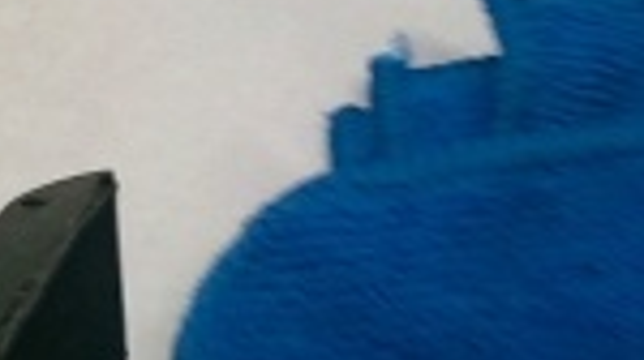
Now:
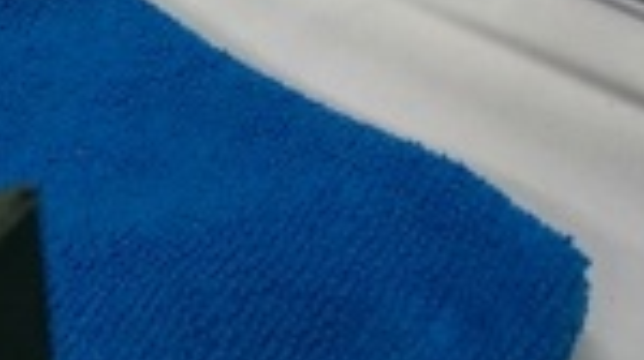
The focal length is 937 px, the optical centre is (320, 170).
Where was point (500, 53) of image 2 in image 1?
out of view
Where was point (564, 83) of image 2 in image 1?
out of view
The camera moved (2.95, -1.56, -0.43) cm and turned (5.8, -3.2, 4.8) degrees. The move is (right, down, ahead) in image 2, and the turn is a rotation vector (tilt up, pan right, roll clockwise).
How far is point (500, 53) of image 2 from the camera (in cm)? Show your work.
In image 1: out of view, so can't triangulate
Depth by eye ≈ 19.3 cm
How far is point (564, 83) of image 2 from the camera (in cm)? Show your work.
In image 1: out of view, so can't triangulate
Depth by eye ≈ 18.6 cm
